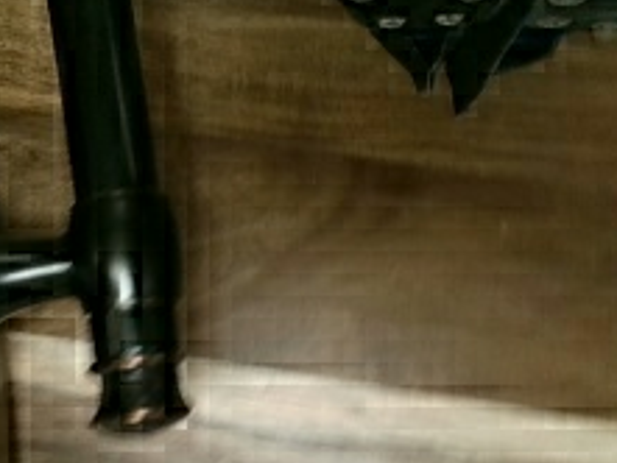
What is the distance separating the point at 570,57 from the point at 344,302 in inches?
4.41

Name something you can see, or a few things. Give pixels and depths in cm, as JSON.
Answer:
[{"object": "long black metal bar handle", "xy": [99, 126], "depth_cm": 21.5}]

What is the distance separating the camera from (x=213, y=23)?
0.293 meters

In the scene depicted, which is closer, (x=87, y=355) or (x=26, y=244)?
(x=26, y=244)

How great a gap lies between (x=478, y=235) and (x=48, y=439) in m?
0.151

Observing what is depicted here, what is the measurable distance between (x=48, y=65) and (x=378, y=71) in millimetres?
111

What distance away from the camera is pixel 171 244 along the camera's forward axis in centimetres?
21.5

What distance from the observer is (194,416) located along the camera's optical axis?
0.885 ft

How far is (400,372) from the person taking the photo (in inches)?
10.76

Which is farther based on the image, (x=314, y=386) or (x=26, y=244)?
(x=314, y=386)

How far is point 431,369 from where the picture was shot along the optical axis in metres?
0.274

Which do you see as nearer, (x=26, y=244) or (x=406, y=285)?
(x=26, y=244)

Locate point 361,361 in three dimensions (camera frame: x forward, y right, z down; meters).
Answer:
(0.274, 0.017, 0.041)

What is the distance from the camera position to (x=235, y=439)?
0.269 meters

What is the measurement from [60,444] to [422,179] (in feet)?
0.471

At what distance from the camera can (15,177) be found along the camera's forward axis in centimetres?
28.3

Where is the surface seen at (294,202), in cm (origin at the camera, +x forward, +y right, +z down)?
(28.3, -0.5, -1.0)

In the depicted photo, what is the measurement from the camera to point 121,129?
21.6 cm
